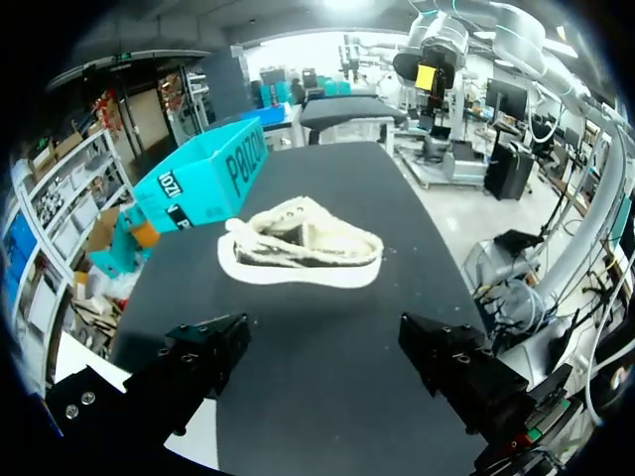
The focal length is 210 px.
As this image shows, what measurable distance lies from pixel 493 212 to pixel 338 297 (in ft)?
6.329

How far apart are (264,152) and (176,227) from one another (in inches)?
15.50

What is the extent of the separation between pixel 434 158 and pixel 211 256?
2.365 meters

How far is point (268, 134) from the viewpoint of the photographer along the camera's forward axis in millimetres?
1278

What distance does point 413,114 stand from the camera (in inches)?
100.30

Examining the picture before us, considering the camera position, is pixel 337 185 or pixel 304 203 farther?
pixel 337 185

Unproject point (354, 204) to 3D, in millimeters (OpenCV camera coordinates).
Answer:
(67, -82, 435)

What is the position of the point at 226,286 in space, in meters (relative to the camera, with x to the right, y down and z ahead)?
(-0.163, 0.072, 0.324)

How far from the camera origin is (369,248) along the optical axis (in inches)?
11.74

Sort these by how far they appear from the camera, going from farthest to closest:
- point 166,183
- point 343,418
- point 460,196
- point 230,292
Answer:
1. point 460,196
2. point 166,183
3. point 230,292
4. point 343,418

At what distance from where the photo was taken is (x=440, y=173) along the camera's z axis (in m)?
1.769

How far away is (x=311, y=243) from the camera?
0.328 m

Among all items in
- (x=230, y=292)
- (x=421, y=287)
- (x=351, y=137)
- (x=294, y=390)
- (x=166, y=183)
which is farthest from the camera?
(x=351, y=137)

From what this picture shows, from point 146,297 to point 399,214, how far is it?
0.561 m

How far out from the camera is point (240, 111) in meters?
1.360

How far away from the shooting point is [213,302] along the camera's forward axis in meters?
0.302

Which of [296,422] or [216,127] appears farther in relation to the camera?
[216,127]

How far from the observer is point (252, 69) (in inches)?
49.21

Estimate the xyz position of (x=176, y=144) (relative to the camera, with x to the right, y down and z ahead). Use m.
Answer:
(-2.392, -1.621, 2.508)

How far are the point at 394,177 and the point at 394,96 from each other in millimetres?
3986

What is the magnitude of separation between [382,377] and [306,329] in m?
0.117

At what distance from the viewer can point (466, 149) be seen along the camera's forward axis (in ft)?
4.851

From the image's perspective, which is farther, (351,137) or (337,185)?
(351,137)
